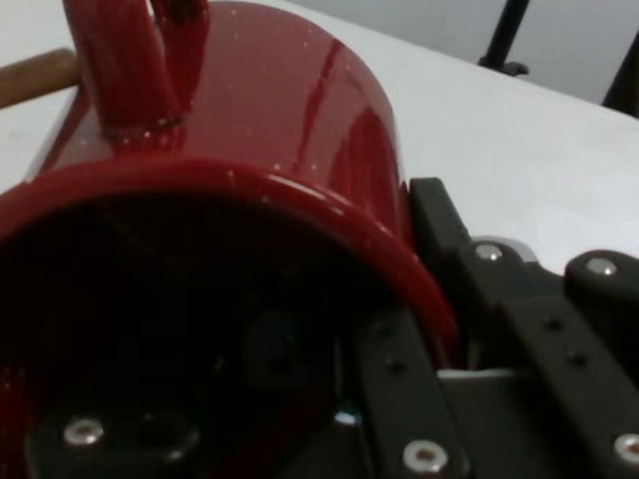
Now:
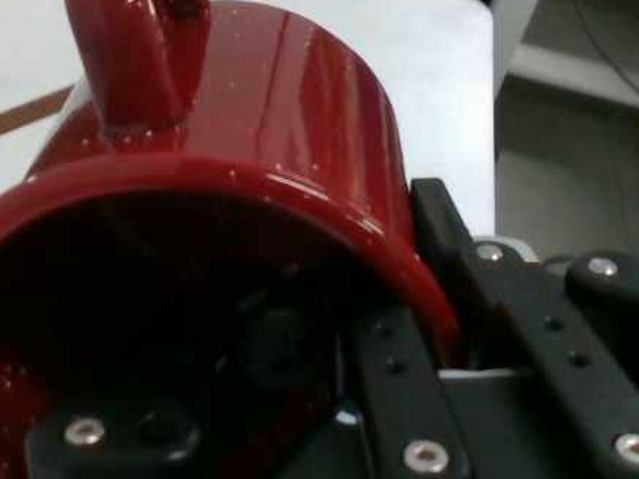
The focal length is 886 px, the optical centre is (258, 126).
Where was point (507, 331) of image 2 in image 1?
on the gripper
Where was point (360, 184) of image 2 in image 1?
moved
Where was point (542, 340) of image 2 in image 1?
on the gripper
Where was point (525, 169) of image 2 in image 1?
out of view
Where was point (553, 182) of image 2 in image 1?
out of view
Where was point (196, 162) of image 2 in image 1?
moved
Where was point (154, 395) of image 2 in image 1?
on the gripper
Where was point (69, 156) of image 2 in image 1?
on the gripper
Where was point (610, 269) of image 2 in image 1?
on the gripper
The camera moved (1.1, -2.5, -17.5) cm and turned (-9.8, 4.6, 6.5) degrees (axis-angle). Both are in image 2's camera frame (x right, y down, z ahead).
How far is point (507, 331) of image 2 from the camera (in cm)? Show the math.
In image 1: it moves with the camera, so can't triangulate
Depth ≈ 12.1 cm
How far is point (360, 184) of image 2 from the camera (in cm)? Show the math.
In image 1: it moved, so can't triangulate
Depth ≈ 14.1 cm
